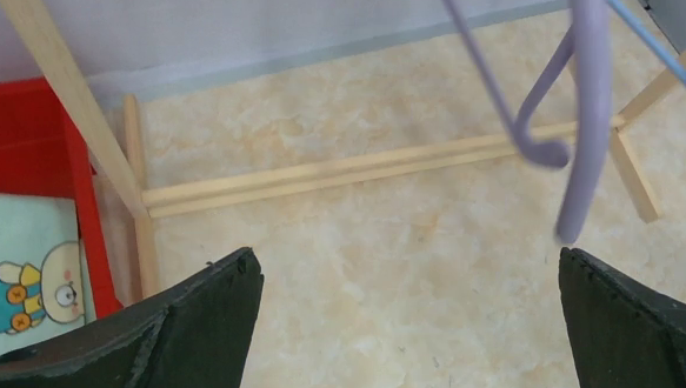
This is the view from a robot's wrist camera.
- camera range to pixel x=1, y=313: 0.47 metres
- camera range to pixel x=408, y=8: 0.69 metres
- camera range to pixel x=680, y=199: 0.64 metres
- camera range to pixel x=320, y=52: 0.67 metres
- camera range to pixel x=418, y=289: 0.55 metres
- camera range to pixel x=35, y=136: 0.56 metres
